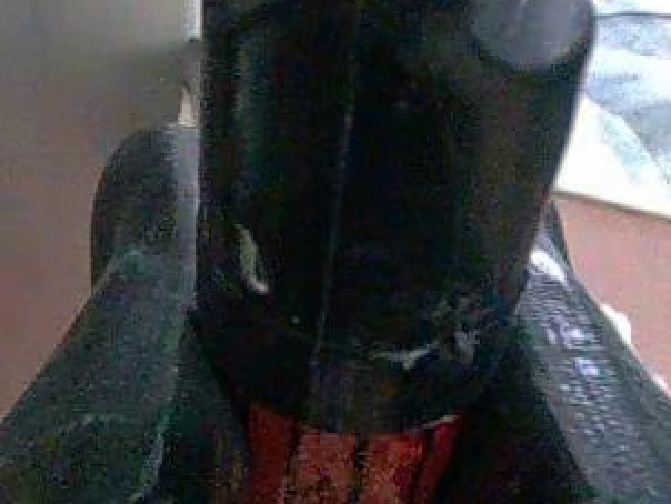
Question: What's the distance to the spot at (212,334) from the camera position?
A. 14.4 cm B. 6.7 cm
Answer: B

Question: How much distance separates the camera from the spot at (465,482)?
A. 11.1 cm B. 5.0 cm C. 7.5 cm D. 16.6 cm
Answer: C

Question: what depth is the spot at (136,418) at
A. 8.5 cm B. 6.0 cm
Answer: B

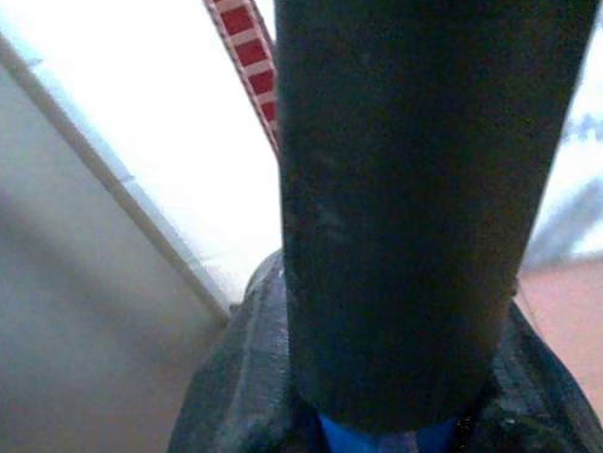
Question: What's the distance to the spot at (170,246) from the camera position?
A. 209.1 cm B. 426.1 cm C. 102.6 cm
Answer: C

Question: How much distance separates the camera from the spot at (256,309)?
A. 2.2 cm B. 7.0 cm C. 3.9 cm
Answer: B

Question: what depth is the spot at (181,89) at
A. 156.5 cm B. 78.4 cm
Answer: B

